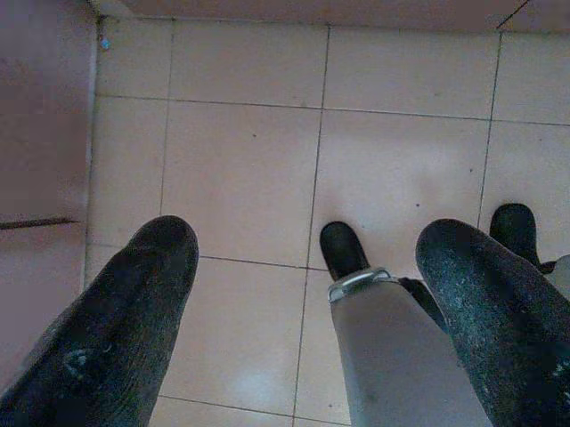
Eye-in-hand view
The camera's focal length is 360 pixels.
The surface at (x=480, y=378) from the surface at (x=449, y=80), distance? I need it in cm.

The distance of the surface at (x=480, y=378) from the surface at (x=449, y=80) is about 65.6 centimetres.

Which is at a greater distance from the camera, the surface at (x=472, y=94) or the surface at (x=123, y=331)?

Ranking the surface at (x=472, y=94) and the surface at (x=123, y=331) by depth, the farther comes out as the surface at (x=472, y=94).

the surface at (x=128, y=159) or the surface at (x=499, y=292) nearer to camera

Of the surface at (x=128, y=159) and the surface at (x=499, y=292), the one in front from the camera's view is the surface at (x=499, y=292).

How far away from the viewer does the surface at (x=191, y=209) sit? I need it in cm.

The surface at (x=191, y=209) sits 69.8 centimetres from the camera.

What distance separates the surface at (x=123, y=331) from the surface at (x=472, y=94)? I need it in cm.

The distance of the surface at (x=123, y=331) from the surface at (x=472, y=94) is about 69.8 centimetres.

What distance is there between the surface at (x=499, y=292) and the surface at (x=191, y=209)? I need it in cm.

The distance of the surface at (x=499, y=292) from the surface at (x=191, y=209) is about 66.9 centimetres.

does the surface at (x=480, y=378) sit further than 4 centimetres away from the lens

Yes

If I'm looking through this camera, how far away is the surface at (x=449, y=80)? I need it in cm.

The z-distance from the camera to the surface at (x=449, y=80) is 62.7 centimetres.

